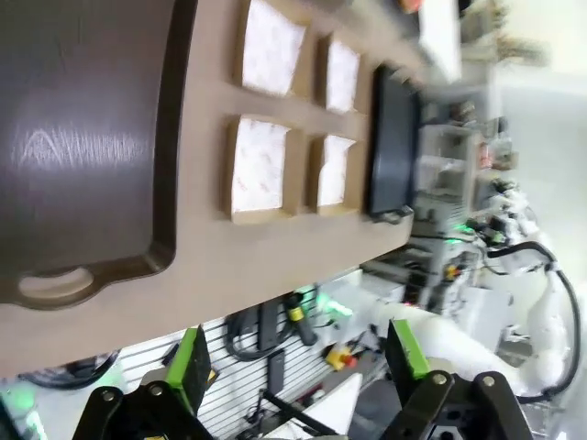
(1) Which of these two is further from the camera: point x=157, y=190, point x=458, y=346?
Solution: point x=458, y=346
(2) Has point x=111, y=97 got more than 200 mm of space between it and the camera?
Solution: yes
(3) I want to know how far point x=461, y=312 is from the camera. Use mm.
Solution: 2462 mm
